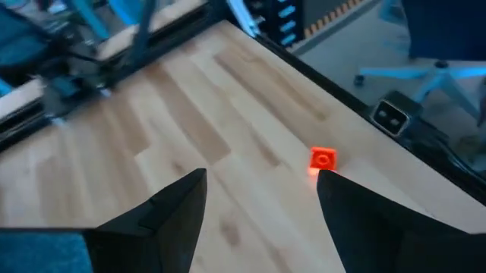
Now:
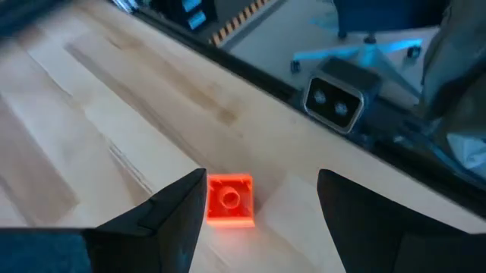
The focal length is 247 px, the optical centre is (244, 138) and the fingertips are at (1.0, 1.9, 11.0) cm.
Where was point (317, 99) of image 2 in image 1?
[380, 114]
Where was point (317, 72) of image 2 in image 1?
[383, 97]
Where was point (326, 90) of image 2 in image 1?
[387, 109]
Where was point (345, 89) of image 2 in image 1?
[399, 110]
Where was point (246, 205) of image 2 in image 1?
[332, 165]
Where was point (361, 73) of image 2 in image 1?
[410, 103]
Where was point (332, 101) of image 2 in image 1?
[389, 116]
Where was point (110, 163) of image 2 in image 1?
[248, 133]
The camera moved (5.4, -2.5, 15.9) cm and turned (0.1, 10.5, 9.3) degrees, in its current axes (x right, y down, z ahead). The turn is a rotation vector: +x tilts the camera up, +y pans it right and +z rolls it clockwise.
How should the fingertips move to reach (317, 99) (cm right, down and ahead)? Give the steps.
Same point in image 1: (380, 114)
Lens distortion: small
Without the rotation = (380, 114) rotated by (-0.1, -10.5, -9.3) degrees = (321, 100)
Parallax in x = 321 - 317 = 4 px, too small to triangulate
Depth: about 18.7 cm
Right of the camera = (x - centre x) * depth / focal length = (317 - 244) * 18.7 / 247 = 5.5 cm
Down from the camera = (y - centre y) * depth / focal length = (99 - 138) * 18.7 / 247 = -3.0 cm
Offset = (right, down, depth) - fingertips = (5.5, -3.0, 18.7) - (1.0, 1.9, 11.0) = (4.5, -4.9, 7.7) cm
Between the fingers? no
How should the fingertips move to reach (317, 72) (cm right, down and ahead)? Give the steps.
Same point in image 1: (383, 97)
Lens distortion: small, but there's too little parallax to triangulate reliably
Depth: about 17.7 cm
Right of the camera = (x - centre x) * depth / focal length = (317 - 244) * 17.7 / 247 = 5.2 cm
Down from the camera = (y - centre y) * depth / focal length = (72 - 138) * 17.7 / 247 = -4.7 cm
Offset = (right, down, depth) - fingertips = (5.2, -4.7, 17.7) - (1.0, 1.9, 11.0) = (4.2, -6.6, 6.7) cm
Between the fingers? no
